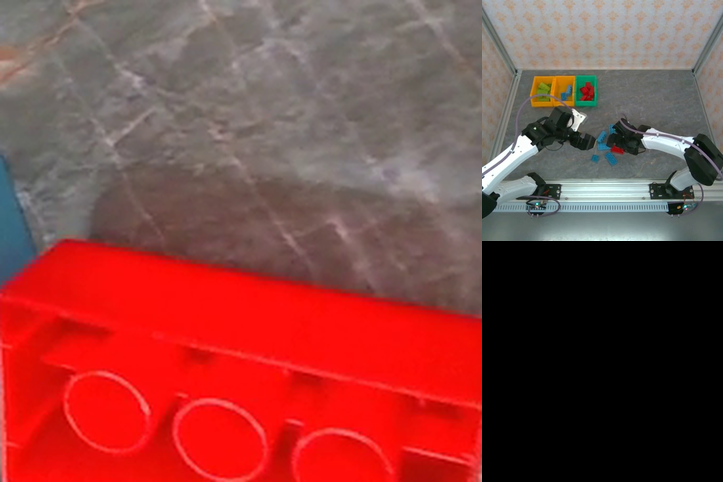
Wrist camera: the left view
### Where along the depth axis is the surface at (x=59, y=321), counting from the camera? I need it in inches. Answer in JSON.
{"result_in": 4.6}

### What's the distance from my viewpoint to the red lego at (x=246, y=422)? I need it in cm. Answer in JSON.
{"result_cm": 11.0}

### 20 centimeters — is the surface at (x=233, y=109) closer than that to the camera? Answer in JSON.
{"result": true}

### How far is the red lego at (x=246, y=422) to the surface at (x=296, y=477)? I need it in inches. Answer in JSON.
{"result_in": 0.4}

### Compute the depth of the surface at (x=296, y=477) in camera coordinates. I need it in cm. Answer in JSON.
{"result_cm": 10.7}

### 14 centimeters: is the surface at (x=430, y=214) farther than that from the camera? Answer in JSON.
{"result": false}

